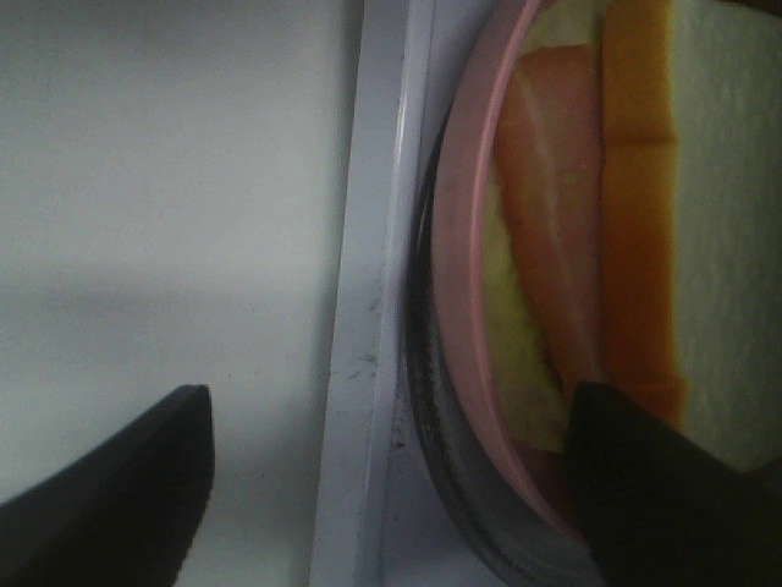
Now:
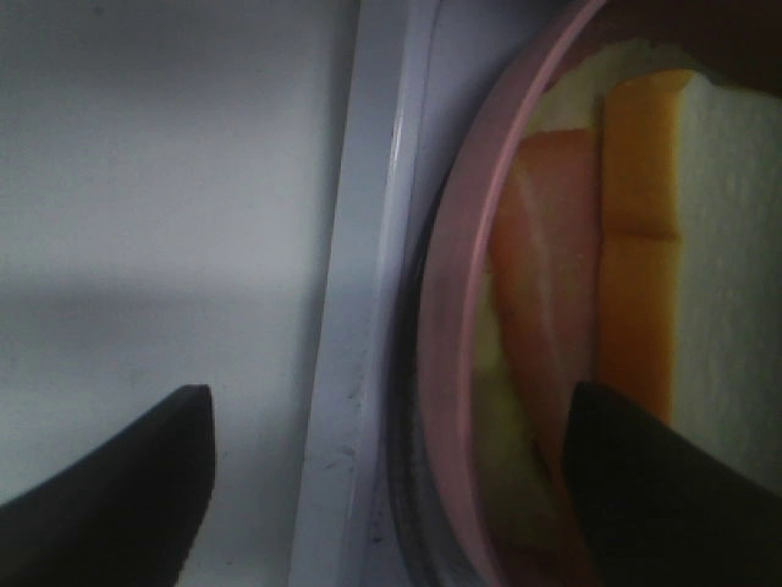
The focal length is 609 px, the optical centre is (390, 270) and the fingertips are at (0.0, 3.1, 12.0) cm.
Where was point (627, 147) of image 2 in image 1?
[625, 58]
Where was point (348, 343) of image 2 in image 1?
[367, 257]
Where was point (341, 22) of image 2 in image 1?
out of view
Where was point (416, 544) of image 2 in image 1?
[436, 444]
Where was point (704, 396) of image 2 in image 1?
[705, 297]
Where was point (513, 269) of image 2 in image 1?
[521, 179]
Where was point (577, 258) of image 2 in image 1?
[581, 169]
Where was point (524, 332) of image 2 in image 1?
[532, 241]
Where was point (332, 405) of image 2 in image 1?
[354, 319]
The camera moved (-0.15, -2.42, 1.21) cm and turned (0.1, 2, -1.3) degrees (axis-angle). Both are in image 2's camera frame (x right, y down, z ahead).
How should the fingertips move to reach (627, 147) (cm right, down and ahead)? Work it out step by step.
In image 1: (625, 58)
Lens distortion: small
With the camera's turn undone = (625, 58) rotated by (-0.1, -2, 1.3) degrees = (605, 67)
Parallax in y = 67 - 147 = -80 px
Pixels from centre = 67 - 270 = -203 px
Depth = (focal length * move down - pixels from centre * move ahead) / parallax = (609 * (-2.42) - (-203) * 1.21) / (-80) = (-1473.78 - (-245.63)) / (-80) = -1228.15 / (-80) = 15.4 cm
Right of the camera = (x - centre x) * depth / focal length = (627 - 390) * 15.4 / 609 = 6.0 cm
Down from the camera = (y - centre y) * depth / focal length = (147 - 270) * 15.4 / 609 = -3.1 cm
From the fingertips = (right, down, depth) - fingertips = (6.0, -3.1, 15.4) - (0.0, 3.1, 12.0) = (6.0, -6.2, 3.4) cm
Is that point where the fingertips would close? no
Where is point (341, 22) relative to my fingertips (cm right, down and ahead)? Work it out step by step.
In image 1: out of view, so can't triangulate
Depth by eye ~ 20.7 cm
Right of the camera = (x - centre x) * depth / focal length = (341 - 390) * 20.7 / 609 = -1.7 cm
Down from the camera = (y - centre y) * depth / focal length = (22 - 270) * 20.7 / 609 = -8.4 cm
From the fingertips = (right, down, depth) - fingertips = (-1.7, -8.4, 20.7) - (0.0, 3.1, 12.0) = (-1.7, -11.5, 8.7) cm
Is that point where the fingertips would close? no
